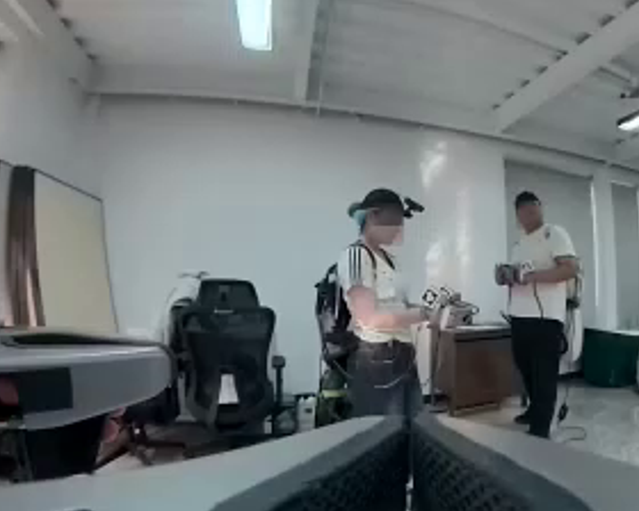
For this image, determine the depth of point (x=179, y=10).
202.8 cm from the camera.

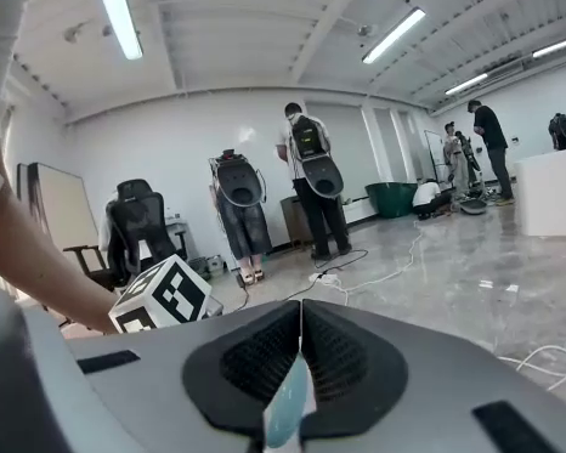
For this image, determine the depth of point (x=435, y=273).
92.7 cm from the camera.

